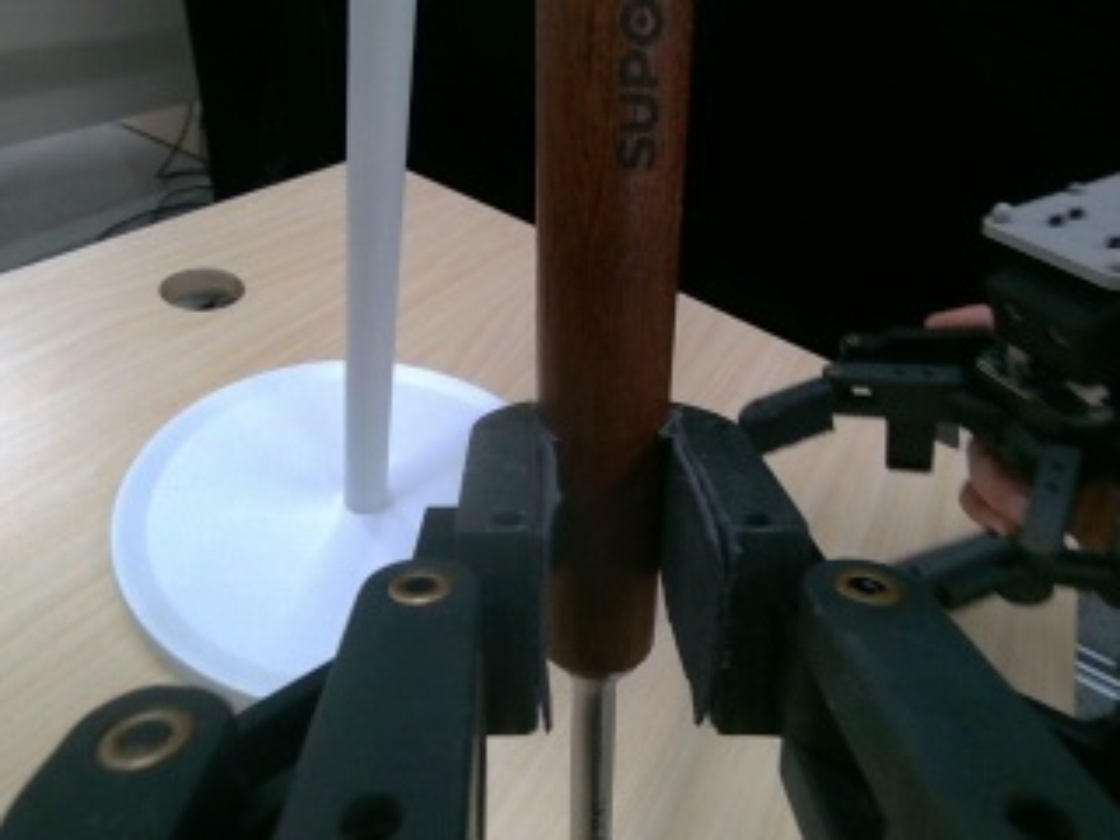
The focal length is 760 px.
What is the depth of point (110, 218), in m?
1.768
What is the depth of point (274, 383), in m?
0.397
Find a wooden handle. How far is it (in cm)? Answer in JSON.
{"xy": [614, 43], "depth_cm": 8.0}
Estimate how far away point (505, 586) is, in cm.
7.6
